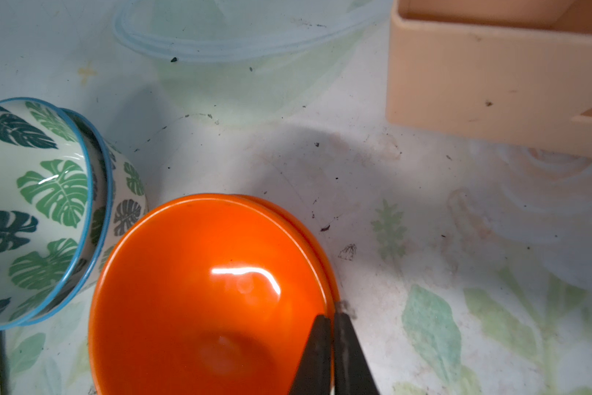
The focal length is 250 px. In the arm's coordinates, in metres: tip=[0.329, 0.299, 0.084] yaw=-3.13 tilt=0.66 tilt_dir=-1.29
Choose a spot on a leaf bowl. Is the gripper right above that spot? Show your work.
Leaf bowl: pixel (44, 232)
Spot straight below the gripper: (348, 283)
Gap right in the image ≈ -0.220 m
Gap up in the image ≈ 0.031 m
Image right, in the arm's axes = (cos(yaw), sin(yaw)) = (cos(-3.13), sin(-3.13)) = (-1.000, -0.012)
Image up, in the arm's axes = (-sin(yaw), cos(yaw)) = (0.012, -1.000)
Move = gap right × image right + gap up × image up = -0.220 × (-1.000, -0.012) + 0.031 × (0.012, -1.000) = (0.220, -0.028) m
Target = tip + move = (0.329, 0.299) + (0.220, -0.028) = (0.549, 0.271) m
Distance to move = √(0.220² + (-0.028)²) = 0.222 m
Lined up (within 0.02 m)? 0.222 ≥ 0.02, so no
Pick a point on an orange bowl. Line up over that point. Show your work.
Orange bowl: pixel (213, 290)
Spot straight below the gripper: (348, 283)
Gap right in the image ≈ -0.065 m
Gap up in the image ≈ 0.004 m
Image right, in the arm's axes = (cos(yaw), sin(yaw)) = (cos(-3.13), sin(-3.13)) = (-1.000, -0.012)
Image up, in the arm's axes = (-sin(yaw), cos(yaw)) = (0.012, -1.000)
Move = gap right × image right + gap up × image up = -0.065 × (-1.000, -0.012) + 0.004 × (0.012, -1.000) = (0.065, -0.003) m
Target = tip + move = (0.329, 0.299) + (0.065, -0.003) = (0.394, 0.296) m
Distance to move = √(0.065² + (-0.003)²) = 0.065 m
Lined up before moving (within 0.02 m)? 0.065 ≥ 0.02, so no
